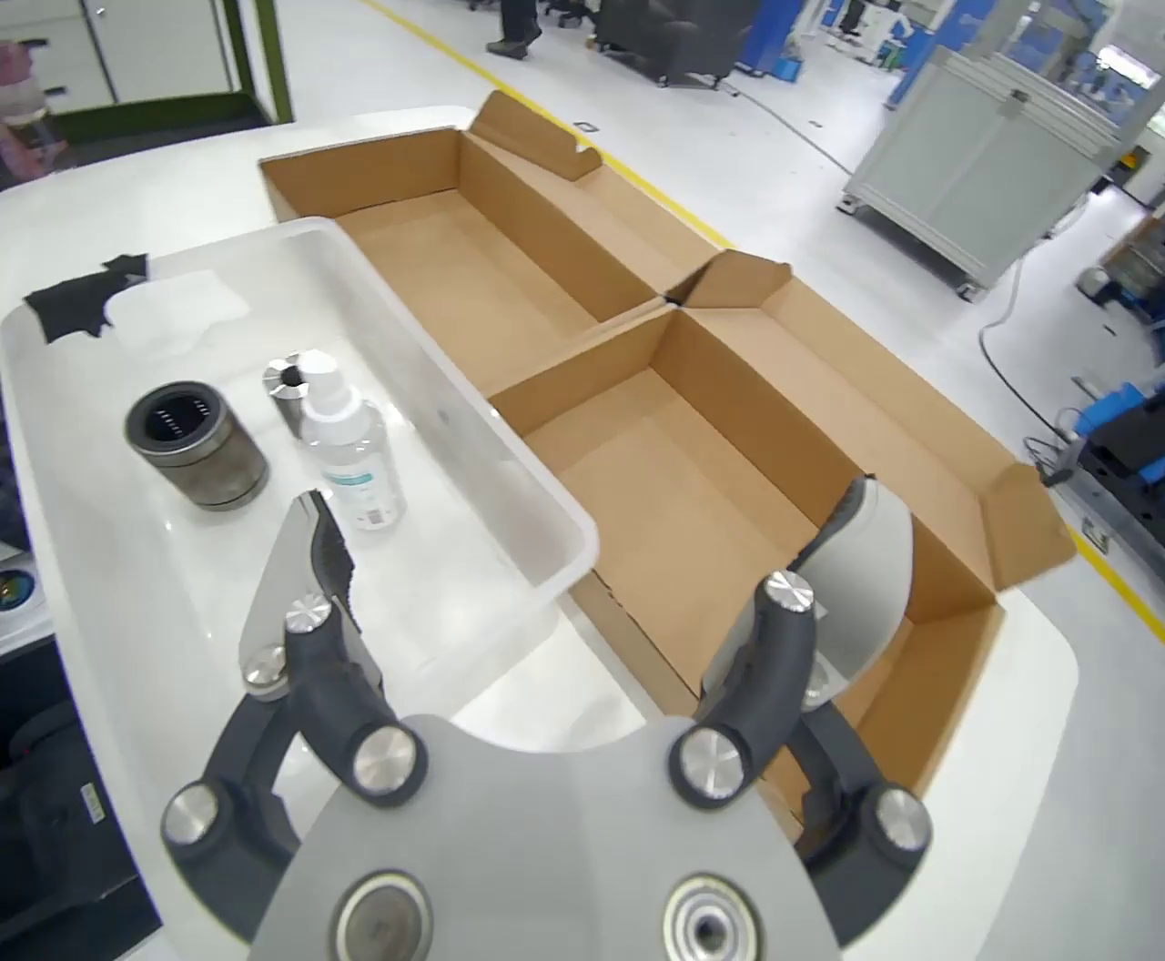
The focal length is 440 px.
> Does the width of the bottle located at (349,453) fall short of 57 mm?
Yes
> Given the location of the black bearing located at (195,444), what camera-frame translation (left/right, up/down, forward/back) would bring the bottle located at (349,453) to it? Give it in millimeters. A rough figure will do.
Left: 91 mm, up: 5 mm, forward: 14 mm
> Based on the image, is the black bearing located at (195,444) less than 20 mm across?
No
